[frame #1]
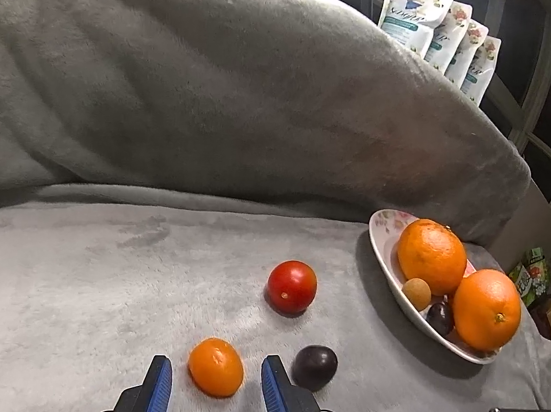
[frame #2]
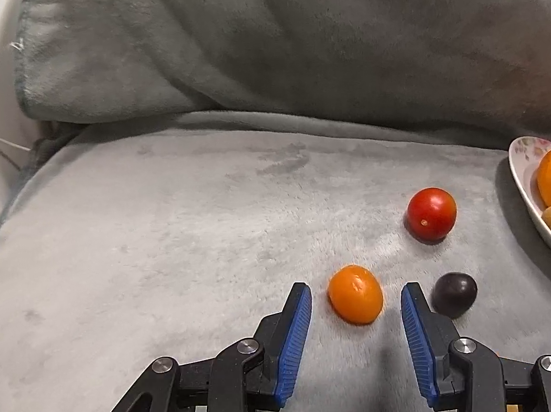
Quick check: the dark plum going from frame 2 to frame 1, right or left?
left
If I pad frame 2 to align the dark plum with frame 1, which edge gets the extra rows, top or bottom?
top
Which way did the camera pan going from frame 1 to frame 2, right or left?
left
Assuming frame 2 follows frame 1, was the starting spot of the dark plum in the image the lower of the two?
yes
